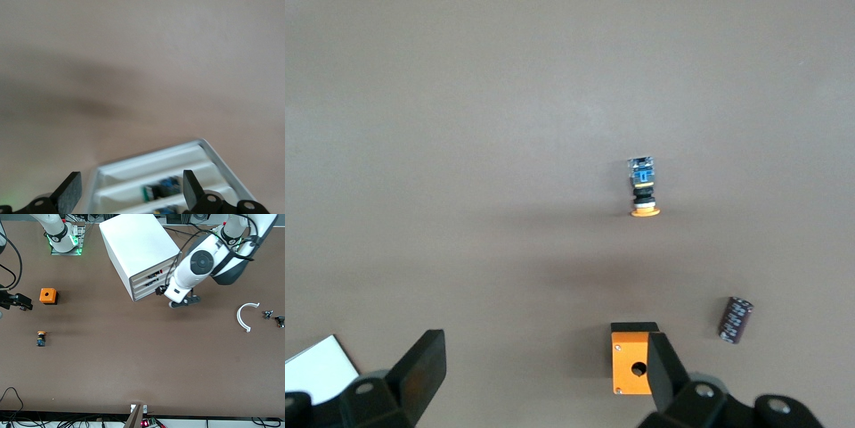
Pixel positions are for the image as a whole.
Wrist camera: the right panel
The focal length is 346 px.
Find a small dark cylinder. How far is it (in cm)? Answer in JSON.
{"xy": [737, 321], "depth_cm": 49.0}
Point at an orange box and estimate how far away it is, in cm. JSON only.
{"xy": [634, 362], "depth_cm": 47.2}
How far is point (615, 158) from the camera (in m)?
0.491
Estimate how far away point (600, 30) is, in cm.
46.5
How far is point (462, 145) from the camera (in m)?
0.502
